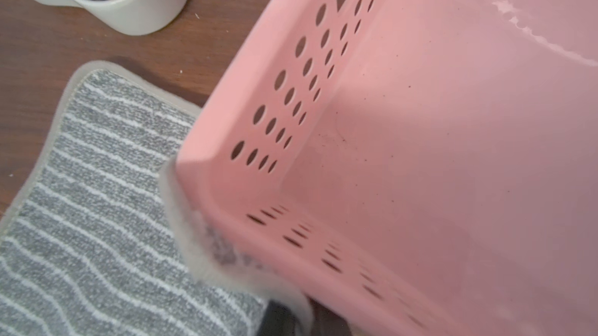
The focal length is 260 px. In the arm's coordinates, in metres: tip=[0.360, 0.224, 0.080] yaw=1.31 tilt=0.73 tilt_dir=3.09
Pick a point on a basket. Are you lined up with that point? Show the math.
Basket: at (415, 150)
Where the gripper would land, going straight down: (310, 256)
Gap right in the image ≈ 0.064 m
Gap up in the image ≈ 0.058 m
Image right, in the arm's axes = (cos(yaw), sin(yaw)) = (cos(1.31), sin(1.31)) = (0.258, 0.966)
Image up, in the arm's axes = (-sin(yaw), cos(yaw)) = (-0.966, 0.258)
Move = gap right × image right + gap up × image up = 0.064 × (0.258, 0.966) + 0.058 × (-0.966, 0.258) = (-0.040, 0.077) m
Target = tip + move = (0.360, 0.224) + (-0.040, 0.077) = (0.320, 0.301) m
Length of the move = √((-0.040)² + 0.077²) = 0.087 m
Lined up (within 0.02 m)? 0.087 ≥ 0.02, so no
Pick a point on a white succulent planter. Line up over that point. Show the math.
White succulent planter: at (148, 8)
Where the gripper would land, going straight down: (310, 256)
Gap right in the image ≈ -0.106 m
Gap up in the image ≈ 0.148 m
Image right, in the arm's axes = (cos(yaw), sin(yaw)) = (cos(1.31), sin(1.31)) = (0.258, 0.966)
Image up, in the arm's axes = (-sin(yaw), cos(yaw)) = (-0.966, 0.258)
Move = gap right × image right + gap up × image up = -0.106 × (0.258, 0.966) + 0.148 × (-0.966, 0.258) = (-0.170, -0.064) m
Target = tip + move = (0.360, 0.224) + (-0.170, -0.064) = (0.190, 0.160) m
Length of the move = √((-0.170)² + (-0.064)²) = 0.182 m
Lined up to begin with (within 0.02 m)? 0.182 ≥ 0.02, so no
